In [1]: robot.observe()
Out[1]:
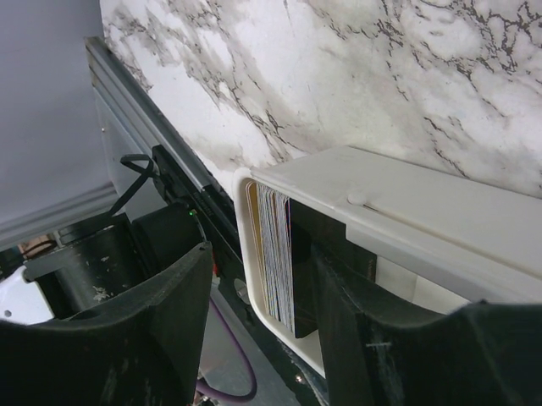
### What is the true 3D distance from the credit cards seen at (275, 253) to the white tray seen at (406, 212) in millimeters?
They're about 70 mm apart.

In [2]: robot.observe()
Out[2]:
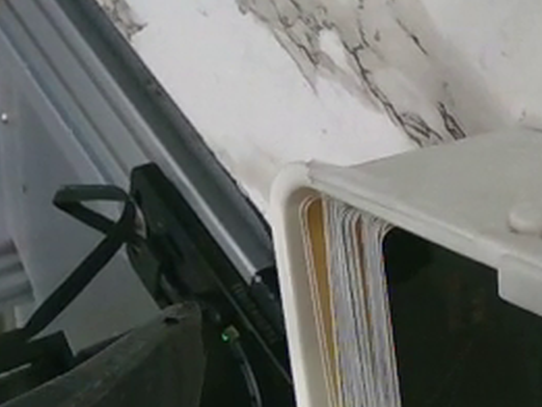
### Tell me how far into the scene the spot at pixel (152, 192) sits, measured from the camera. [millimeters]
378 mm or so.

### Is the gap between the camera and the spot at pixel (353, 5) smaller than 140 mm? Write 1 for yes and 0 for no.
0

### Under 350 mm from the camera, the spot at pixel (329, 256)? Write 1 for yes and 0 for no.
1

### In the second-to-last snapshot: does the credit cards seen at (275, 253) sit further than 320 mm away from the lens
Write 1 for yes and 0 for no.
0

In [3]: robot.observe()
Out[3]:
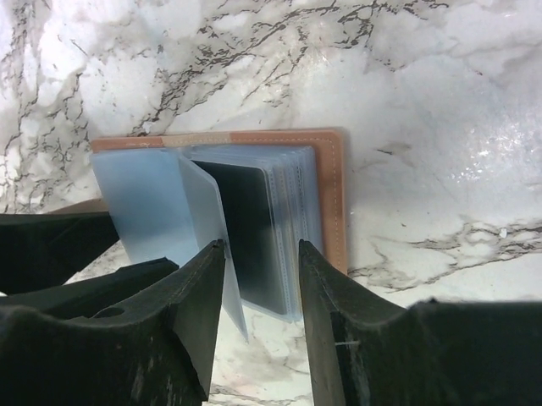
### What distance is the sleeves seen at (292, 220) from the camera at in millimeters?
Estimated at 156 mm.

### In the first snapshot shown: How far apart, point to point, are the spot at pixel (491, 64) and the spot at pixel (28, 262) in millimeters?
Roughly 324 mm in a straight line.

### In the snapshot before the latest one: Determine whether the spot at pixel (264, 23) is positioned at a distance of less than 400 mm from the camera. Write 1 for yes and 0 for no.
1

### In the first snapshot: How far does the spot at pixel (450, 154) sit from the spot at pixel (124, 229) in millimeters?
approx 262 mm

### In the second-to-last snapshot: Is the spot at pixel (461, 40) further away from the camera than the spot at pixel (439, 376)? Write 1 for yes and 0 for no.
1

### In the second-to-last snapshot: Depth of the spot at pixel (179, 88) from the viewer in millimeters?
It's 343 mm away.

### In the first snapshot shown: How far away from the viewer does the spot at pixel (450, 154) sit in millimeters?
It's 133 mm away.

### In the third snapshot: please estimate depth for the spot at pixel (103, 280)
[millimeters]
The camera is 152 mm from the spot at pixel (103, 280).

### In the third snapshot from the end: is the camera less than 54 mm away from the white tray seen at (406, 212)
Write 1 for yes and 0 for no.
0

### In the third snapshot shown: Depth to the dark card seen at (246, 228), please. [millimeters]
160 mm, roughly.

